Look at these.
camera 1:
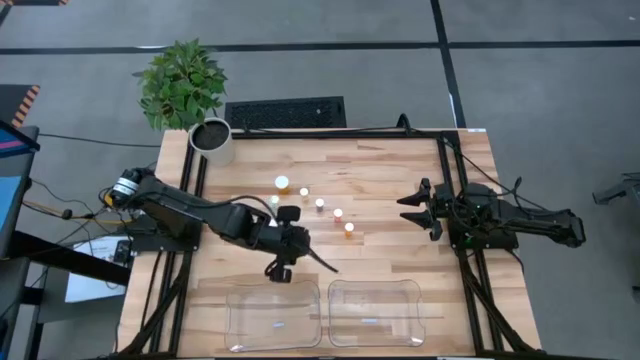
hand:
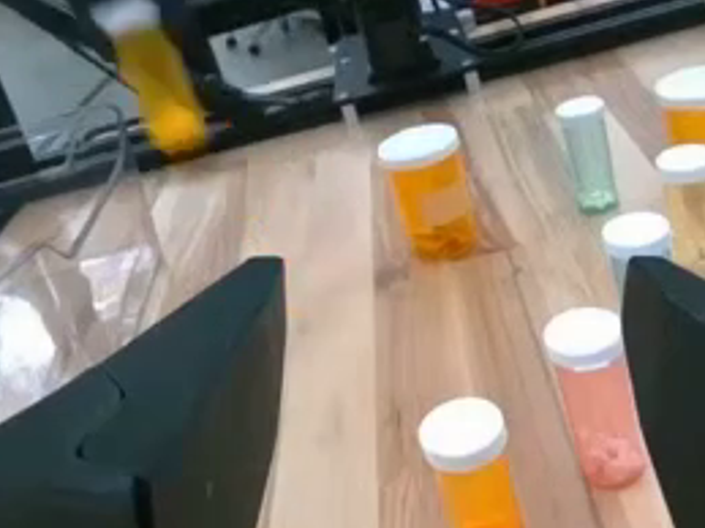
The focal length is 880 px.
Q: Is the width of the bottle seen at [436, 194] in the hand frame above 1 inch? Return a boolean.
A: True
